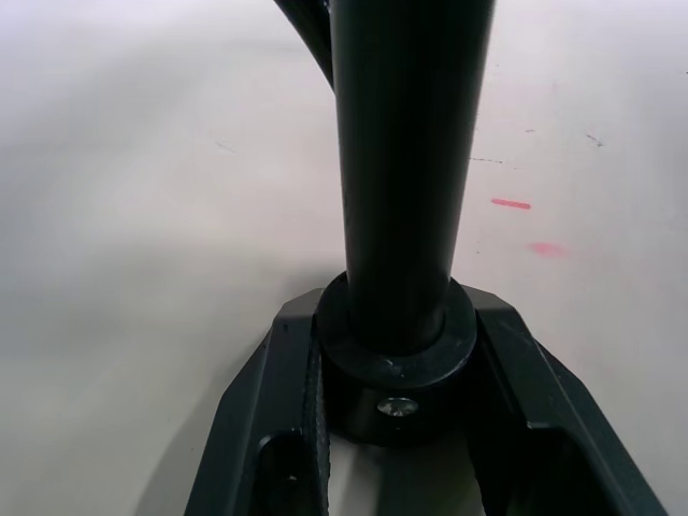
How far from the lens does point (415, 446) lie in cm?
8.3

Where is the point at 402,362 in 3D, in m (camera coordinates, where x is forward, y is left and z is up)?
(0.067, -0.009, -0.017)

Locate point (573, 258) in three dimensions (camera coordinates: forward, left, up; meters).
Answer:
(0.122, -0.066, 0.000)

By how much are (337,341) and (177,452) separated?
0.044 m

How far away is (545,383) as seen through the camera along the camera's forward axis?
2.40 inches

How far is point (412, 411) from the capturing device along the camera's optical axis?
0.227 ft

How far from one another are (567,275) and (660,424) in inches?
1.65

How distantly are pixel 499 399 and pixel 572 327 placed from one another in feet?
0.188

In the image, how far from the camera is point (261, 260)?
115mm

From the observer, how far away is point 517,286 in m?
0.116

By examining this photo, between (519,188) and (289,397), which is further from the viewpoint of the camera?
(519,188)

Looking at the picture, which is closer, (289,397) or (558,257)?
(289,397)

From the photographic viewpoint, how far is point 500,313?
73 millimetres

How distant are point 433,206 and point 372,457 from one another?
5.5 cm

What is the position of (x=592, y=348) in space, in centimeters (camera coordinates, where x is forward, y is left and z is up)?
(10.2, -6.1, -2.2)

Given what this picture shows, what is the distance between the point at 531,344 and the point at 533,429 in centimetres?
1.4

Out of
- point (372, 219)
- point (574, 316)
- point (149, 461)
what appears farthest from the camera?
point (574, 316)

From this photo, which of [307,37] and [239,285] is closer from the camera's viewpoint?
[307,37]

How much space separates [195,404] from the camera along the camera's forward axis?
91 mm

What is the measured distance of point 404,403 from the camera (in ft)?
0.221

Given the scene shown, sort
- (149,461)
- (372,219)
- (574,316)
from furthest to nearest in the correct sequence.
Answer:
(574,316), (149,461), (372,219)

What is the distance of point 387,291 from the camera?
0.202ft
